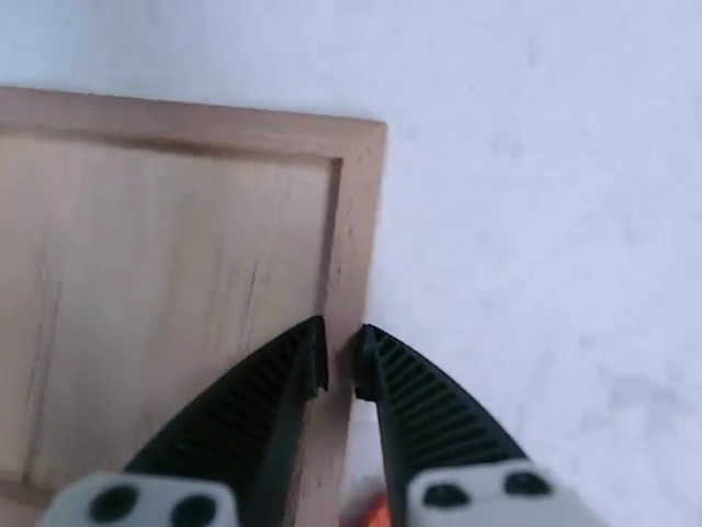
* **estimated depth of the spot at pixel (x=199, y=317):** 13.2 cm
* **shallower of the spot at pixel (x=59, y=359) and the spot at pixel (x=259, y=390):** The spot at pixel (x=259, y=390)
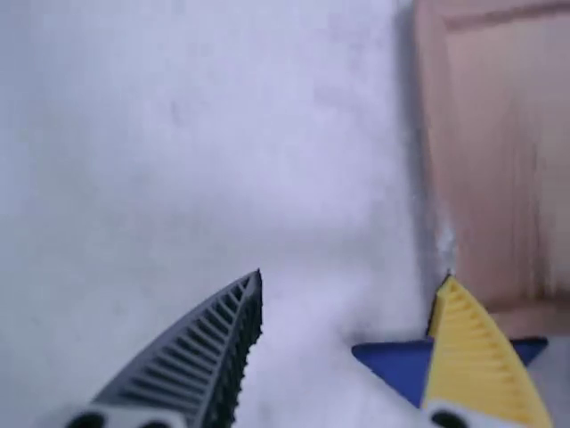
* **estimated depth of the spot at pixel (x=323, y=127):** 13.9 cm
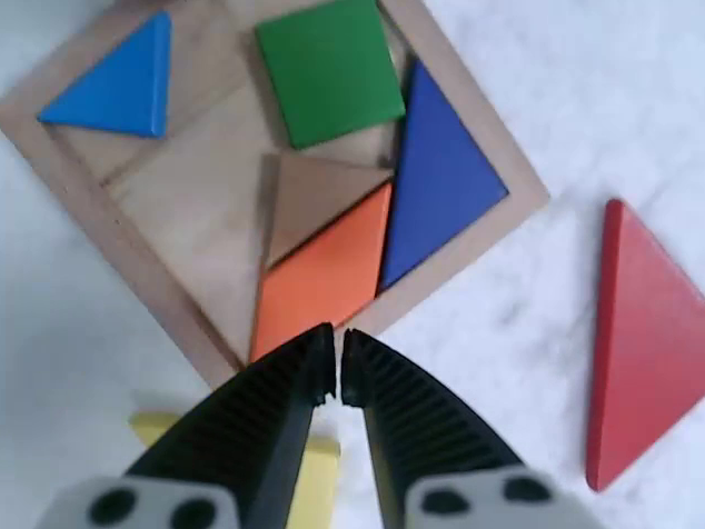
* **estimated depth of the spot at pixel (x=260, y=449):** 8.8 cm
